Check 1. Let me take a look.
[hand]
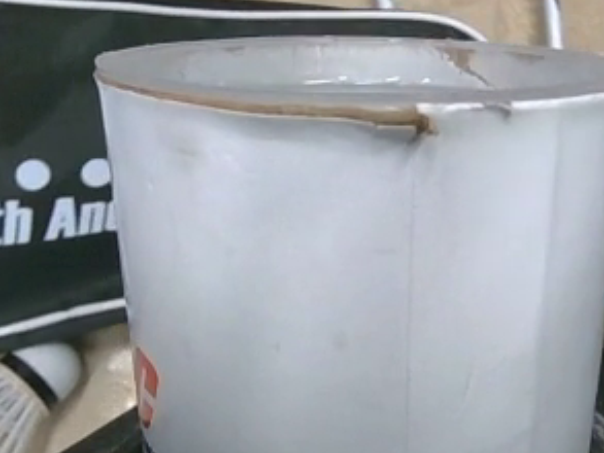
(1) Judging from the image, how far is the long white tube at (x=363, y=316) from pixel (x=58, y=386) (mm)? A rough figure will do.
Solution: 251 mm.
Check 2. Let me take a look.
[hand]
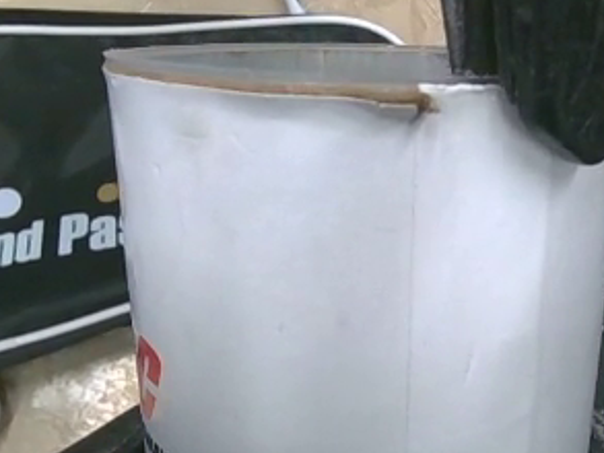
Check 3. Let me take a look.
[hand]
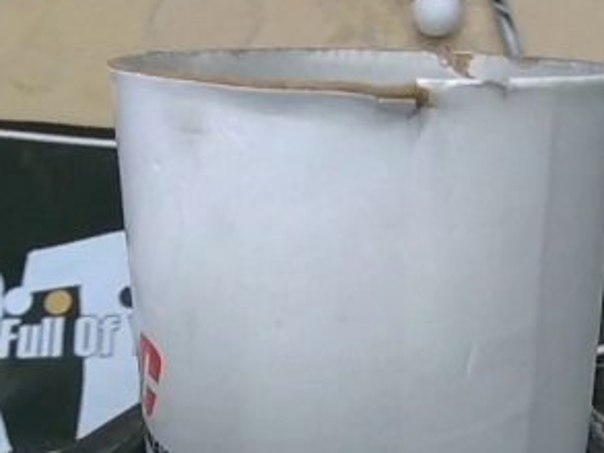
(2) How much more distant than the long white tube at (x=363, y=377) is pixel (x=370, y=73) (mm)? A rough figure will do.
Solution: 45 mm.
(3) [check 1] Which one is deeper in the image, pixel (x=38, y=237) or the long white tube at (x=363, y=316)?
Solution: Pixel (x=38, y=237).
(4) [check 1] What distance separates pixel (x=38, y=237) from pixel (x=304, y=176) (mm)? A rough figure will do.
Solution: 263 mm.
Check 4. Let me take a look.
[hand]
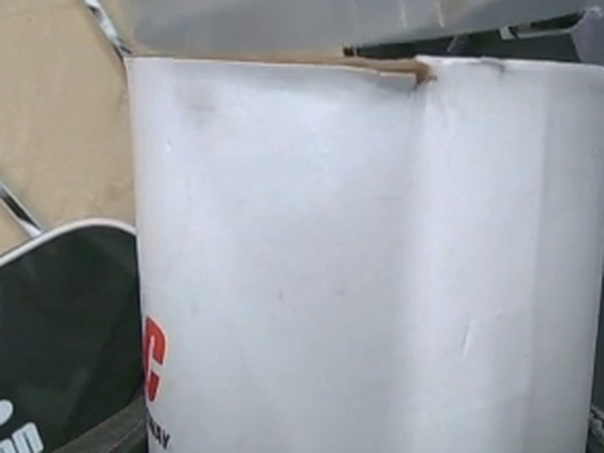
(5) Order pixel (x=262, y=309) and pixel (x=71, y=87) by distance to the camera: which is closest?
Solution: Pixel (x=262, y=309).
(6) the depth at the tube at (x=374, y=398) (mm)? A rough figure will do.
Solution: 81 mm.
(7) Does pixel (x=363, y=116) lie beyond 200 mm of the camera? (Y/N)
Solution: N.
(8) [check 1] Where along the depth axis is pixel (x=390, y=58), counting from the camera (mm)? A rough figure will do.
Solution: 129 mm.
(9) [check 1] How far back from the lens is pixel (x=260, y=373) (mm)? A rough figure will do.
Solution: 82 mm.
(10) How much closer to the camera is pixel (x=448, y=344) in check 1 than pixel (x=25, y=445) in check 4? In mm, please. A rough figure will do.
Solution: 249 mm.
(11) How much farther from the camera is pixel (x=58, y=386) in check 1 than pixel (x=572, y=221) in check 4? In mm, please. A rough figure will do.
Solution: 219 mm.
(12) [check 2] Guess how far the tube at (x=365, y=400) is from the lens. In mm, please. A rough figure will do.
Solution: 80 mm.
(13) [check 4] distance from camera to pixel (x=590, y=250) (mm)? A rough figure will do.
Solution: 90 mm.
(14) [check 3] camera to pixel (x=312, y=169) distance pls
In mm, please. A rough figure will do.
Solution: 76 mm.
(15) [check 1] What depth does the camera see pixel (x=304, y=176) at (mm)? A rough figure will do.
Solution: 75 mm.
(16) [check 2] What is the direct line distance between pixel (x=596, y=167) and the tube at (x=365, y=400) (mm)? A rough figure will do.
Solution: 34 mm.
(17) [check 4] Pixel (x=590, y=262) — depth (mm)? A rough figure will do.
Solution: 91 mm.
